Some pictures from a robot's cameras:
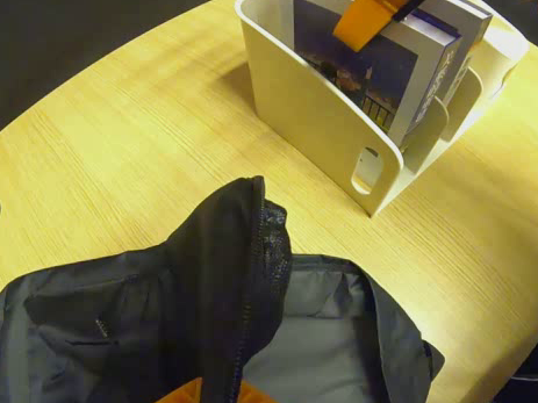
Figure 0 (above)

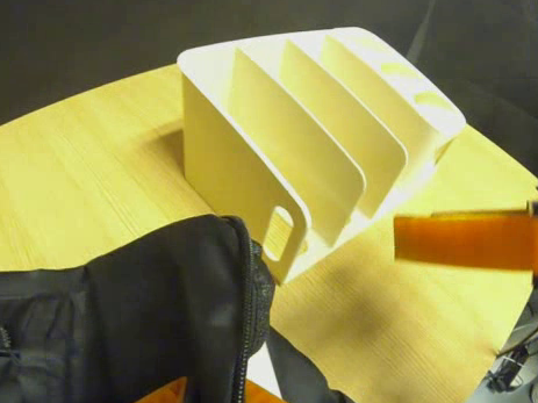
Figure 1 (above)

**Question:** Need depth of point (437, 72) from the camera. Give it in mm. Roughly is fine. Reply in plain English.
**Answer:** The distance from the camera to point (437, 72) comes out to 957 mm.

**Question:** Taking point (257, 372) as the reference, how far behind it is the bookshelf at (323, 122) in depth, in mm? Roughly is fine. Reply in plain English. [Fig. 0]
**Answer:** The depth of the bookshelf at (323, 122) minus the depth of point (257, 372) comes out to 74 mm.

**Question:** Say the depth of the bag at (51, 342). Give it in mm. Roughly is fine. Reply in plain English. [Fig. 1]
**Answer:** Along the camera's viewing axis, the bag at (51, 342) is 235 mm out.

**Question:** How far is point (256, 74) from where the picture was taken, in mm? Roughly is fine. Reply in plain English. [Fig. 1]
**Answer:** The depth of point (256, 74) is 387 mm.

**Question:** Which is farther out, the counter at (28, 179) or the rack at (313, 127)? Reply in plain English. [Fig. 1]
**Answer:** Of the counter at (28, 179) and the rack at (313, 127), the one sitting further away is the counter.

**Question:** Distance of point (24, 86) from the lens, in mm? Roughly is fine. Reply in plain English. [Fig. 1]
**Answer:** The distance between the lens and point (24, 86) is 462 mm.

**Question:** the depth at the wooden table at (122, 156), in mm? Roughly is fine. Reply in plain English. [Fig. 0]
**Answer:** Along the camera's viewing axis, the wooden table at (122, 156) is 459 mm out.

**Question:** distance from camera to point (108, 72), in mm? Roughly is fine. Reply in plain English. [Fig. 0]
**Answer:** From where the picture was taken, point (108, 72) is about 524 mm away.

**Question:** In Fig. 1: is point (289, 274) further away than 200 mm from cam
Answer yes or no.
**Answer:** yes

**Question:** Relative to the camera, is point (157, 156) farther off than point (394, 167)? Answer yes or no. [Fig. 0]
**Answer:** yes

